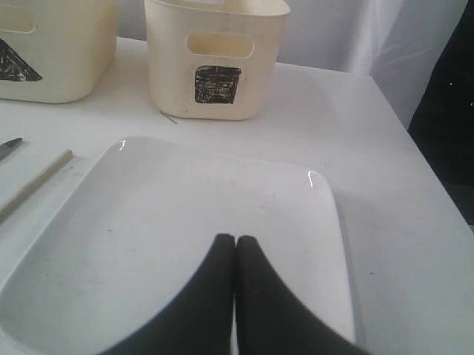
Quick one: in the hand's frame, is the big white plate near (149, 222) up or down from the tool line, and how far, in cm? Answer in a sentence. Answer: Shift 9.6 cm down.
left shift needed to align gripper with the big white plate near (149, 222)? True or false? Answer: True
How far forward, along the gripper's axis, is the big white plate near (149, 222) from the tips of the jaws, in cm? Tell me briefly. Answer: Roughly 19.2 cm.
